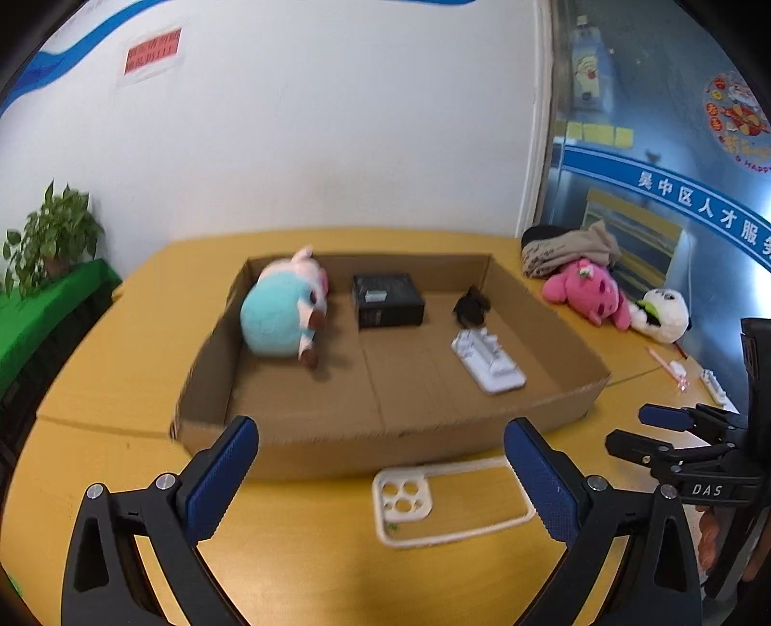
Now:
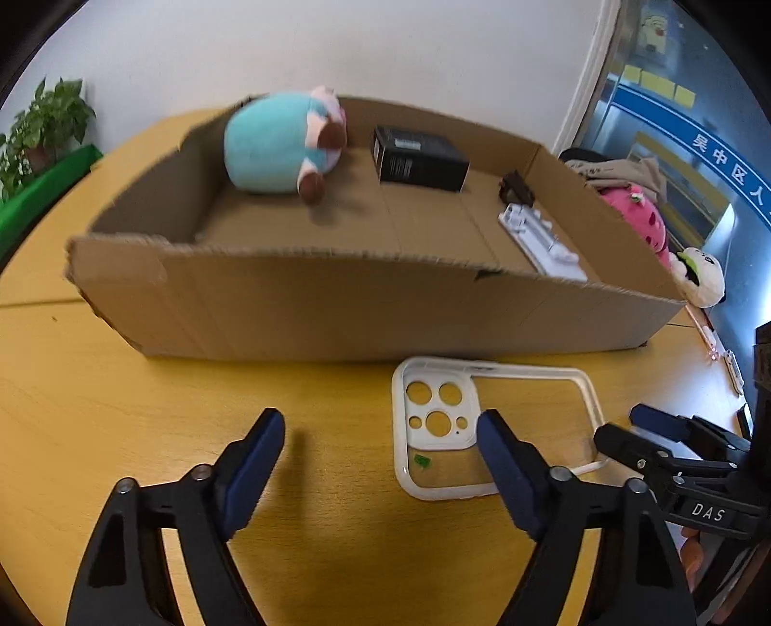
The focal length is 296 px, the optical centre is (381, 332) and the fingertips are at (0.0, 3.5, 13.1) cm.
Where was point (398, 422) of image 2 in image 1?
[376, 508]
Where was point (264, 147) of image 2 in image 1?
[272, 329]
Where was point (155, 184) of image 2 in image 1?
[204, 366]
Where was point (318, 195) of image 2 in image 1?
[314, 364]
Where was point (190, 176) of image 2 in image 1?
[221, 349]
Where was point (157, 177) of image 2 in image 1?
[203, 359]
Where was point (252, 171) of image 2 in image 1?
[266, 346]
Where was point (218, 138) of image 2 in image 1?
[235, 316]
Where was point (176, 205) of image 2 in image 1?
[218, 375]
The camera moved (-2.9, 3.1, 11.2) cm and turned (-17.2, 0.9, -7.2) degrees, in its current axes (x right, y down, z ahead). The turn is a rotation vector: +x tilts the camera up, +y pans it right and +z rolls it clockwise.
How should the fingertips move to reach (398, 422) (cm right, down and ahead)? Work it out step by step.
In image 1: (376, 508)
Lens distortion: too large to triangulate
Estimated depth ≈ 13.6 cm
Right of the camera ≈ 0.8 cm
Down from the camera ≈ 4.3 cm
Offset = (right, down, depth) − fingertips = (0.8, 4.3, 13.6) − (0.0, 3.5, 13.1) = (0.8, 0.8, 0.5) cm
Between the fingers? yes
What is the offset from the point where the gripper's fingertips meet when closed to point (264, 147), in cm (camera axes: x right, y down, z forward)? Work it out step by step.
In image 1: (272, 329)
Lens distortion: too large to triangulate
Estimated depth ≈ 17.9 cm
Right of the camera ≈ -8.8 cm
Down from the camera ≈ -13.9 cm
Offset = (right, down, depth) − fingertips = (-8.8, -13.9, 17.9) − (0.0, 3.5, 13.1) = (-8.8, -17.4, 4.8) cm
Between the fingers? no
